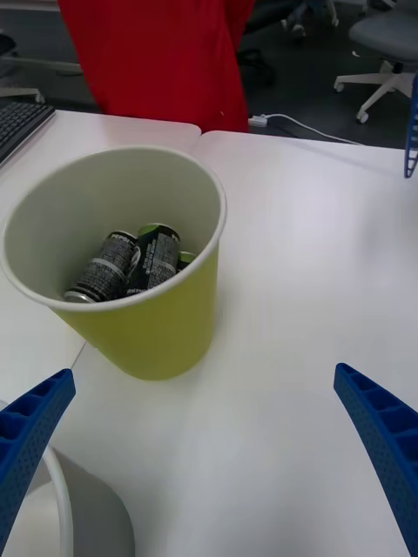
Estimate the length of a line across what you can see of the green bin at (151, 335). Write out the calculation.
Physical span ≈ 19.9 cm
Edge pixels: (73, 327), (199, 165)
Span in pixels = √((199 − 73)² + (327 − 165)²) = 205 px
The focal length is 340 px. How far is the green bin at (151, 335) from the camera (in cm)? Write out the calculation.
Depth = focal length × physical span ÷ span in pixels = 340 × 19.9 ÷ 205 = 33.0 cm
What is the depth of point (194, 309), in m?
0.330
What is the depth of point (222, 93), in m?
0.826
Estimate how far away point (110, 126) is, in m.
0.840
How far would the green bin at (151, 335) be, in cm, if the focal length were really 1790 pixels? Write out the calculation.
Depth = focal length × physical span ÷ span in pixels = 1790 × 19.9 ÷ 205 = 173.8 cm
